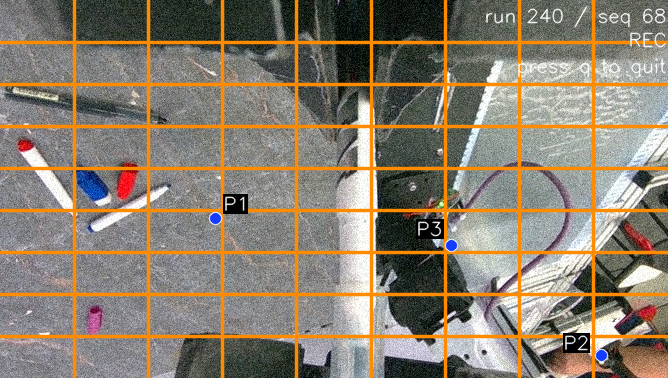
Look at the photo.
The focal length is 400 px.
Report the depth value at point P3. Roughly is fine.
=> approximately 25 inches
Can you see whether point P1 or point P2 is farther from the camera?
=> point P2
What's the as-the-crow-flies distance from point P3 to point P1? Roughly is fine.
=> approximately 15 inches
